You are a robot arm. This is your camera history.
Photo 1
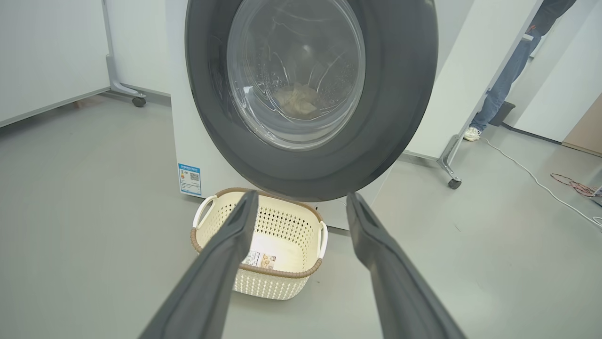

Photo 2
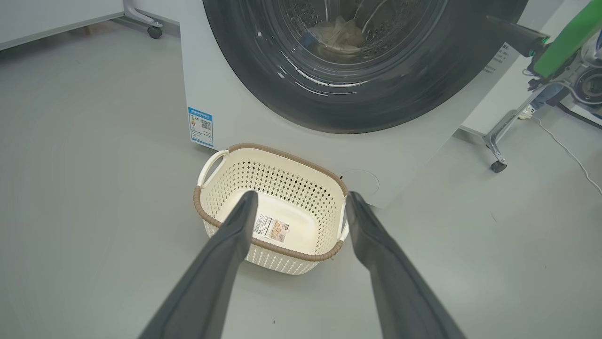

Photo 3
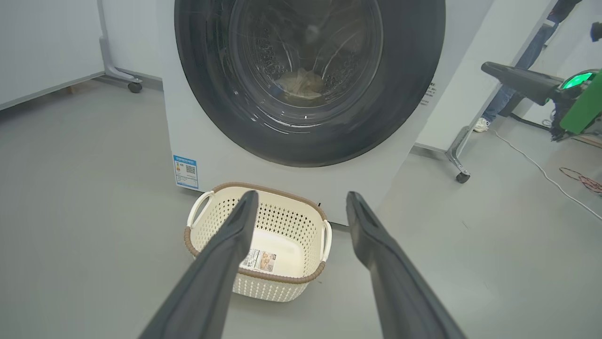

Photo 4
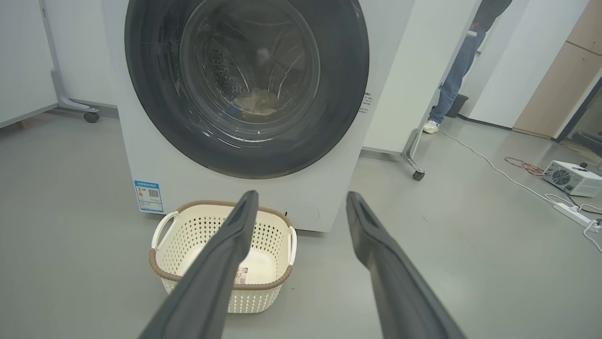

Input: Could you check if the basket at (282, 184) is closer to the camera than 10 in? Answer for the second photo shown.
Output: no
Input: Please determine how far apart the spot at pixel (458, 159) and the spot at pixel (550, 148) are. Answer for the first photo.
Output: 89.4 in
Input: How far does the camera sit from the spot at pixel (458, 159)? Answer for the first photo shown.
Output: 63.8 in
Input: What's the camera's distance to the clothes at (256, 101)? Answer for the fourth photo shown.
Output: 24.7 in
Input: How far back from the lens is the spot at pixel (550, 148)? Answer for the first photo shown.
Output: 106.8 in
